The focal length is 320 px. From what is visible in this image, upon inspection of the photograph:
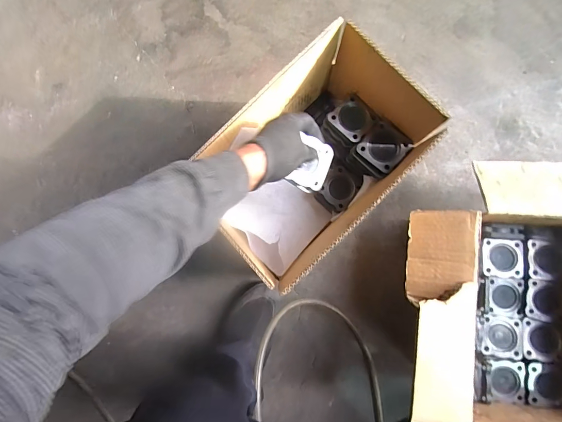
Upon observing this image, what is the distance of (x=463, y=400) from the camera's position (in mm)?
460

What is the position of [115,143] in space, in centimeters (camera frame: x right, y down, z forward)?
(-38.5, -15.7, 74.4)

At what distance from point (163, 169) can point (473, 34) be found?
0.759m

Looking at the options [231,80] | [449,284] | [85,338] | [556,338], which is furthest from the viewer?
[231,80]

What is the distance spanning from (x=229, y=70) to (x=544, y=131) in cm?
69.7

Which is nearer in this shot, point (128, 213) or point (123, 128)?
point (128, 213)

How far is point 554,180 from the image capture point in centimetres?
51.5

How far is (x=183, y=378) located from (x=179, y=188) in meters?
0.530

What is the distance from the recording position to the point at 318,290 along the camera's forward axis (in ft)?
2.154

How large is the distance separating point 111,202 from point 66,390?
62.3 cm

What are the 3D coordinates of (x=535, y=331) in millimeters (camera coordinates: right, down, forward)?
(438, 208, 549)

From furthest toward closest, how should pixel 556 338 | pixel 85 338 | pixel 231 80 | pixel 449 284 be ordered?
1. pixel 231 80
2. pixel 556 338
3. pixel 449 284
4. pixel 85 338

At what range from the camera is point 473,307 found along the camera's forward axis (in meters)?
0.469

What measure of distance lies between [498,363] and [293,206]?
452 millimetres

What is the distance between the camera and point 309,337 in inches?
25.79

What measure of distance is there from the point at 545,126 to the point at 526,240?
0.281 metres

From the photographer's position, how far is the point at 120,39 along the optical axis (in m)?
0.762

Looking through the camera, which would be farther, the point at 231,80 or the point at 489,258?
the point at 231,80

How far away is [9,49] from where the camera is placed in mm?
789

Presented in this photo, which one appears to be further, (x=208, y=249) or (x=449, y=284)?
(x=208, y=249)

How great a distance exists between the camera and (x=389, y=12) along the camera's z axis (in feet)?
2.374

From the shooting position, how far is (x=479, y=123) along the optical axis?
2.240 ft

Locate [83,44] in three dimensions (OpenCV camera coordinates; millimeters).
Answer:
(-476, -401, 768)
